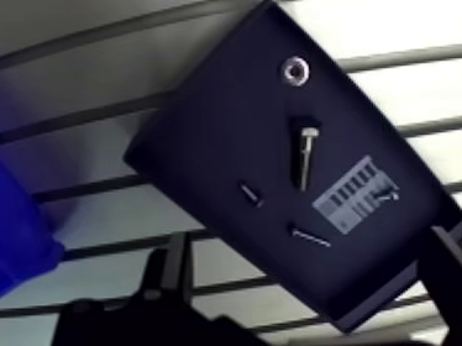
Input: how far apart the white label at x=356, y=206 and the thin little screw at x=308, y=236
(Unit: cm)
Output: ~3.9 cm.
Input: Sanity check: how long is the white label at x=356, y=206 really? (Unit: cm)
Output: ~5.0 cm.
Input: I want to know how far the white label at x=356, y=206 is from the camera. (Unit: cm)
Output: ~31.4 cm.
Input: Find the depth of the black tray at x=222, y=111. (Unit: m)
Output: ~0.289 m.
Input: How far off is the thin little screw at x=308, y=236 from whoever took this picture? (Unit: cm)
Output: ~32.0 cm.
